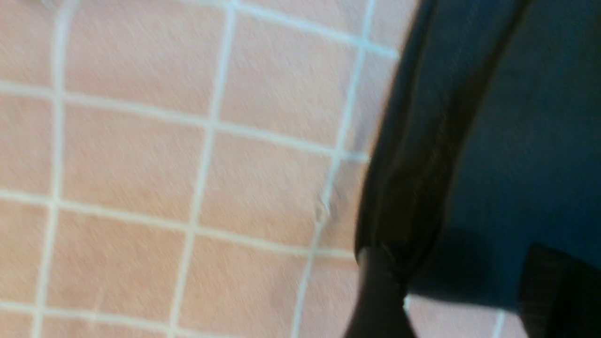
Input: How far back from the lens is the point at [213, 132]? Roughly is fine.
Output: 0.15m
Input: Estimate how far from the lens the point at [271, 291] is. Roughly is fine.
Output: 0.16m
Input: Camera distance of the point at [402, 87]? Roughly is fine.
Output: 0.16m
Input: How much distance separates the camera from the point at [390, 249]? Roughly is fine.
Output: 0.17m
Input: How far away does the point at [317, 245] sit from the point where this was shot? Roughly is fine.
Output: 0.17m
